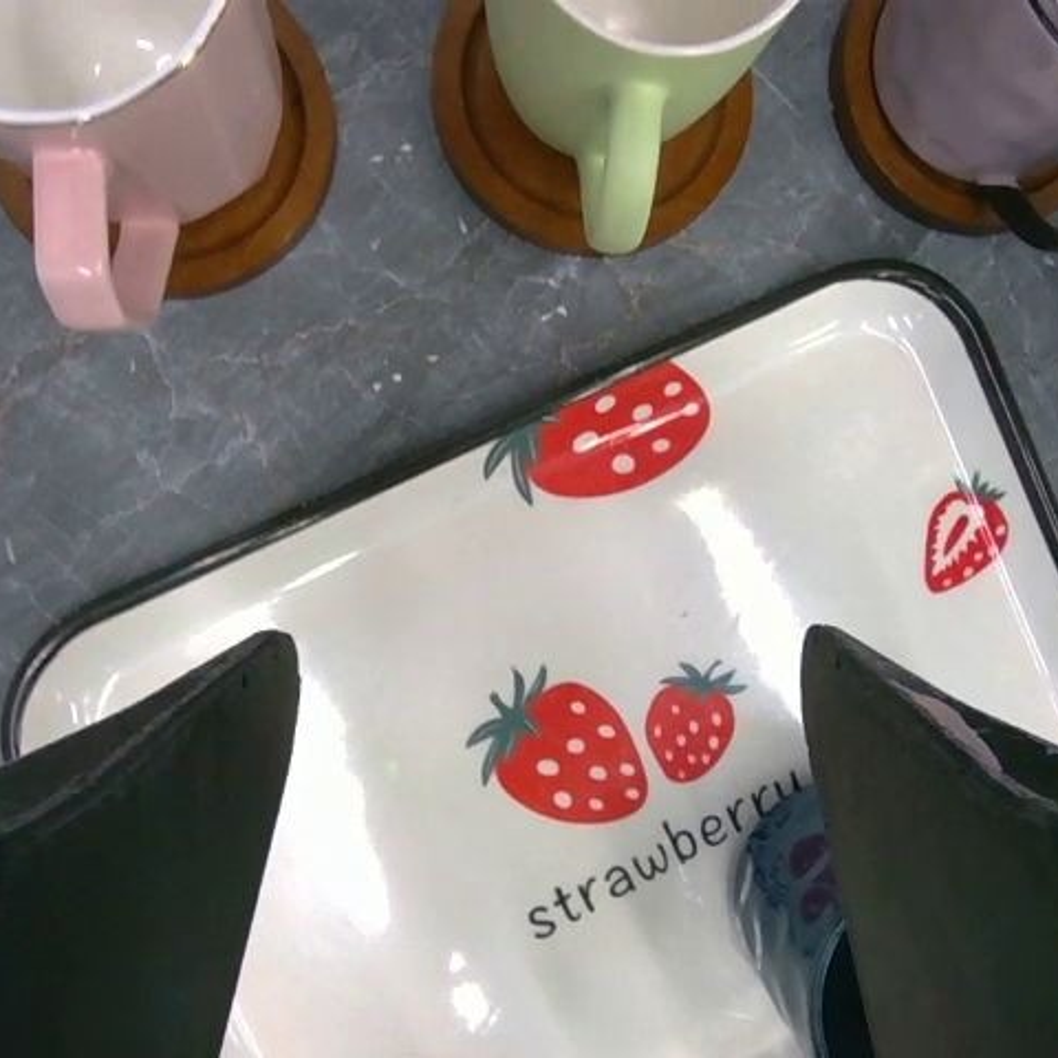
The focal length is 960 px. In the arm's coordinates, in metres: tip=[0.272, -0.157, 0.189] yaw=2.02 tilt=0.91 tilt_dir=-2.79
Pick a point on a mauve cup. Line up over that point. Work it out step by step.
Mauve cup: at (1012, 78)
Spot straight below the gripper: (484, 600)
Error right in the picture ~ 0.148 m
Error up in the picture ~ 0.151 m
Picture right, in the arm's axes = (cos(yaw), sin(yaw)) = (cos(2.02), sin(2.02)) = (-0.434, 0.901)
Picture up, in the arm's axes = (-sin(yaw), cos(yaw)) = (-0.901, -0.434)
Move = error right * picture right + error up * picture up = 0.148 * (-0.434, 0.901) + 0.151 * (-0.901, -0.434) = (-0.200, 0.068) m
New position = tip + move = (0.272, -0.157) + (-0.200, 0.068) = (0.072, -0.089) m
Length of the move = sqrt((-0.200)**2 + 0.068**2) = 0.211 m
Lined up before moving (within 0.02 m)? 0.211 >= 0.02, so no
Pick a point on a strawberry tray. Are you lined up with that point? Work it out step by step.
Strawberry tray: at (545, 600)
Spot straight below the gripper: (484, 600)
Error right in the picture ~ 0.021 m
Error up in the picture ~ -0.001 m
Picture right, in the arm's axes = (cos(yaw), sin(yaw)) = (cos(2.02), sin(2.02)) = (-0.434, 0.901)
Picture up, in the arm's axes = (-sin(yaw), cos(yaw)) = (-0.901, -0.434)
Move = error right * picture right + error up * picture up = 0.021 * (-0.434, 0.901) + (-0.001) * (-0.901, -0.434) = (-0.008, 0.019) m
New position = tip + move = (0.272, -0.157) + (-0.008, 0.019) = (0.264, -0.138) m
Length of the move = sqrt((-0.008)**2 + 0.019**2) = 0.021 m
Lined up (within 0.02 m)? 0.021 >= 0.02, so no
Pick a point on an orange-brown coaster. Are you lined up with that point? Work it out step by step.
Orange-brown coaster: at (512, 170)
Spot straight below the gripper: (484, 600)
Error right in the picture ~ 0.010 m
Error up in the picture ~ 0.142 m
Picture right, in the arm's axes = (cos(yaw), sin(yaw)) = (cos(2.02), sin(2.02)) = (-0.434, 0.901)
Picture up, in the arm's axes = (-sin(yaw), cos(yaw)) = (-0.901, -0.434)
Move = error right * picture right + error up * picture up = 0.010 * (-0.434, 0.901) + 0.142 * (-0.901, -0.434) = (-0.132, -0.053) m
New position = tip + move = (0.272, -0.157) + (-0.132, -0.053) = (0.140, -0.210) m
Length of the move = sqrt((-0.132)**2 + (-0.053)**2) = 0.142 m
Lined up (within 0.02 m)? 0.142 >= 0.02, so no
